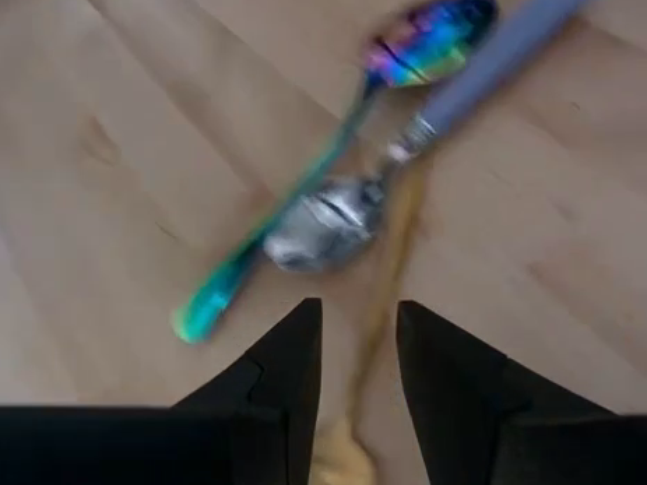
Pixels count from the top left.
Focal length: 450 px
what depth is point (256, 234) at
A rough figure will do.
Roughly 20 centimeters.
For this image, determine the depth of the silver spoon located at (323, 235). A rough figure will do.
Roughly 18 centimeters.
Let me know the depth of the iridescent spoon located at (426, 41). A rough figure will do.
Roughly 19 centimeters.
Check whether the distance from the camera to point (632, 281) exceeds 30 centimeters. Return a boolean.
False
